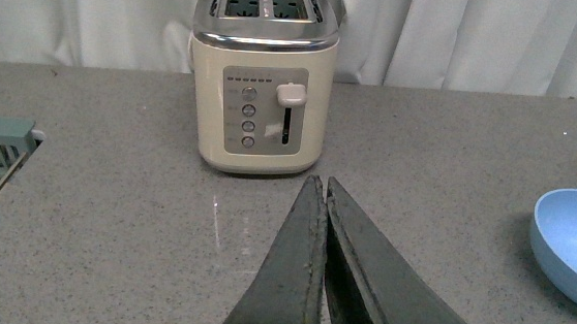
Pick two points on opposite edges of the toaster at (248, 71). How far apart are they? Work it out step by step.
Real size ≈ 14.1 cm
Opposite edges: (194, 71), (333, 71)
Apparent size = 333 - 194 = 139 px
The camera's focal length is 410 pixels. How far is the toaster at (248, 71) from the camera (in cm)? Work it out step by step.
Distance from the camera = focal length · real size / apparent size = 410 · 14.1 / 139 = 41.6 cm
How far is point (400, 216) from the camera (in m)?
0.459
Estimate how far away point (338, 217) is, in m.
0.082
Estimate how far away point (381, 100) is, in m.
0.671
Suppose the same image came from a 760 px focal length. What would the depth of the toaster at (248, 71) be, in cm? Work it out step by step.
Distance from the camera = focal length · real size / apparent size = 760 · 14.1 / 139 = 77.1 cm
